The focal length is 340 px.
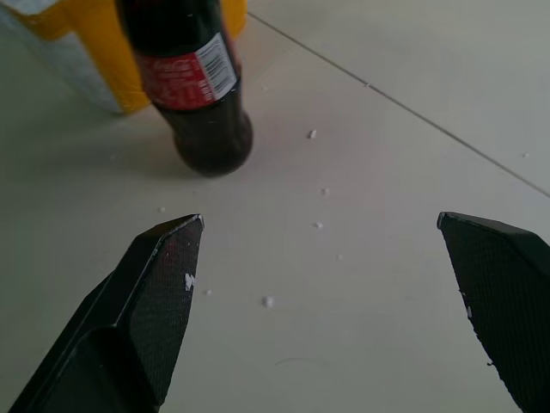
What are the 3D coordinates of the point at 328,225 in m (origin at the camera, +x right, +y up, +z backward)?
(0.037, -0.013, -0.222)

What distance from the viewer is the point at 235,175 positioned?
9.63 inches

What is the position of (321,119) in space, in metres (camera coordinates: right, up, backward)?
(0.039, 0.067, -0.262)

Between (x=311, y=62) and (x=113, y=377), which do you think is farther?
(x=311, y=62)

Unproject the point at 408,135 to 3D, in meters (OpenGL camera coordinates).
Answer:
(0.101, 0.052, -0.249)

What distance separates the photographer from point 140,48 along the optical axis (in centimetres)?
15.1

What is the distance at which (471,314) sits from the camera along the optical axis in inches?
3.33

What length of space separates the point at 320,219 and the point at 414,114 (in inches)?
4.51

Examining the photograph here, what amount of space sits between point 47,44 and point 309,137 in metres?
0.17

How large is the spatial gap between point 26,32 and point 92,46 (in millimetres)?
41

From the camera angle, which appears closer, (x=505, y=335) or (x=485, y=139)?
(x=505, y=335)

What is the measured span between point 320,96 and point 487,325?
0.22 meters

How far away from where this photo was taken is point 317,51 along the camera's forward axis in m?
0.29

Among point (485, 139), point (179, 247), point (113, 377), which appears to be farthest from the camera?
point (485, 139)

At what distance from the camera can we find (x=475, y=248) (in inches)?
3.28

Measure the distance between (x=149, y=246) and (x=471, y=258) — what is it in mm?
78

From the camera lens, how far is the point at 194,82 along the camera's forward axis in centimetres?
16.4

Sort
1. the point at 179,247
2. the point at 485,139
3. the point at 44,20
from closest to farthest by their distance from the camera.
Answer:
1. the point at 179,247
2. the point at 44,20
3. the point at 485,139

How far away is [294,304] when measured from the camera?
201 mm

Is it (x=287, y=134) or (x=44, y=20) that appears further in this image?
(x=287, y=134)

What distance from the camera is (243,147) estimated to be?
24.3cm

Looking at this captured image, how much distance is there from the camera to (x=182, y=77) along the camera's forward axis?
16.1 centimetres
